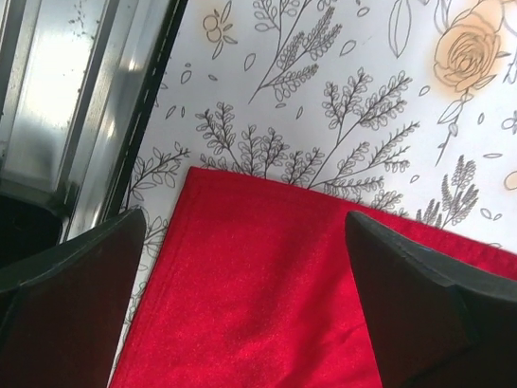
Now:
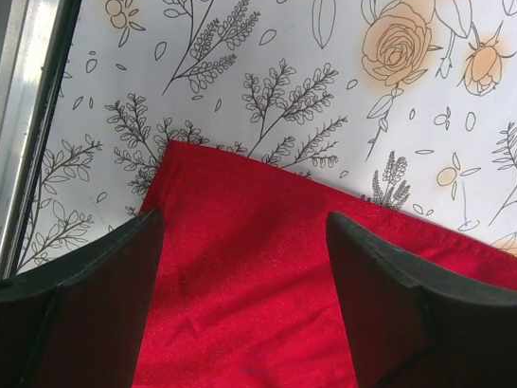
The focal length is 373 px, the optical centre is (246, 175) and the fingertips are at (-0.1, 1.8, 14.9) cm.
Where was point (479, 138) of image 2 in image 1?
out of view
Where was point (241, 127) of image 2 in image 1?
[320, 133]
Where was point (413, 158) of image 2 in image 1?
[481, 162]
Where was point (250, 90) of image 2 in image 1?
[329, 98]
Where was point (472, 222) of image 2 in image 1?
out of view
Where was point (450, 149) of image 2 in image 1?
out of view
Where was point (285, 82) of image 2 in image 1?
[362, 89]
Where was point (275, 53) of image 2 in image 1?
[353, 63]
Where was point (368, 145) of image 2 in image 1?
[438, 150]
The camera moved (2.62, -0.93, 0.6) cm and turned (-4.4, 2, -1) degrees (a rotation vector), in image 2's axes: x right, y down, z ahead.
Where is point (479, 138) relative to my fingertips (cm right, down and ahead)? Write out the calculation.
Same point in image 1: out of view, so can't triangulate
Depth by eye ≈ 15.7 cm
Right of the camera ≈ 10.0 cm
Down from the camera ≈ -1.5 cm
From the fingertips = (right, down, depth) - fingertips = (10.0, -1.5, 15.7) - (-0.1, 1.8, 14.9) = (10.1, -3.3, 0.8) cm
Between the fingers? no
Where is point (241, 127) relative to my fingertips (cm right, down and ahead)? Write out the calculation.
Same point in image 1: (320, 133)
Lens distortion: small
Corrected for the turn = (320, 133) rotated by (4.4, -2, 1) degrees = (308, 105)
Disparity in x = 308 - 241 = 67 px
Pixels from centre = 308 - 246 = 62 px
Depth = (focal length · move right - pixels from centre · move ahead) / disparity = (373 · 2.62 - 62 · 0.6) / 67 = (977.26 - 37.2) / 67 = 940.06 / 67 = 14.0 cm
Right of the camera = (x - centre x) · depth / focal length = (241 - 246) · 14.0 / 373 = -0.2 cm
Down from the camera = (y - centre y) · depth / focal length = (127 - 175) · 14.0 / 373 = -1.8 cm
From the fingertips = (right, down, depth) - fingertips = (-0.2, -1.8, 14.0) - (-0.1, 1.8, 14.9) = (-0.1, -3.6, -0.9) cm
Between the fingers? no
